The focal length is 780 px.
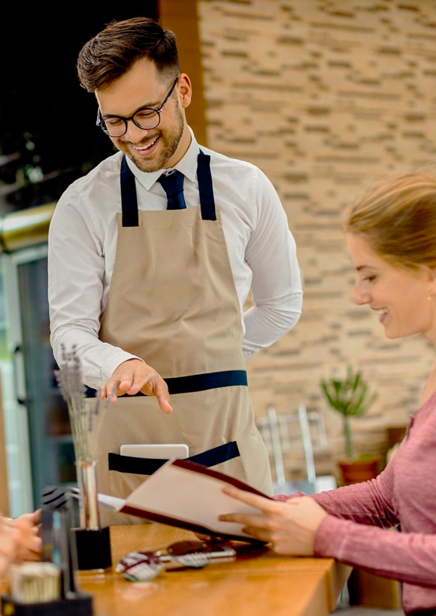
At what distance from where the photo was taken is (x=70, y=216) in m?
2.02

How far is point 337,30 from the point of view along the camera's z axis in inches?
230

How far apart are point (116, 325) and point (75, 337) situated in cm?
11

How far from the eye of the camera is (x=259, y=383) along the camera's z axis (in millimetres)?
5352

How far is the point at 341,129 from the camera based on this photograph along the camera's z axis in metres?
5.79

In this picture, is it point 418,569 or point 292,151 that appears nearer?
point 418,569

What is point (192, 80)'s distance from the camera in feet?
17.3

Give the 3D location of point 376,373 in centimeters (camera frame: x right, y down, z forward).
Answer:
(116, 48, 572)

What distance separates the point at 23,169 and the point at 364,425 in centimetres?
314

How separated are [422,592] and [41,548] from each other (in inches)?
24.8

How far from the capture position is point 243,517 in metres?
1.32

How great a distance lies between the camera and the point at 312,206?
5.65 m

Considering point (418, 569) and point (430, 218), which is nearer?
point (418, 569)

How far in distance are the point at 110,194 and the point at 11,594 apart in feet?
4.04

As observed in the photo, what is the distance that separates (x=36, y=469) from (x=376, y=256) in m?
5.17

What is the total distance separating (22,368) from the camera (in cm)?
601

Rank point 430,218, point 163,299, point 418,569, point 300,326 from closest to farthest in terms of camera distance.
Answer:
point 418,569
point 430,218
point 163,299
point 300,326

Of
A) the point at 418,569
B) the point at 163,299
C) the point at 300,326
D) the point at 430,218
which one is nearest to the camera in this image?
the point at 418,569

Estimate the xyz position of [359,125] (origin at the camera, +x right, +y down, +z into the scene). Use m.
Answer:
(1.06, -1.37, 5.84)

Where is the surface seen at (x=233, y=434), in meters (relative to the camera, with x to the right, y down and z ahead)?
(0.04, 0.31, 1.90)

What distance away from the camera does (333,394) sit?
5.45 meters

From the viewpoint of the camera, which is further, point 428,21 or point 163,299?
point 428,21

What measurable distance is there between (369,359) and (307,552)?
4546 millimetres
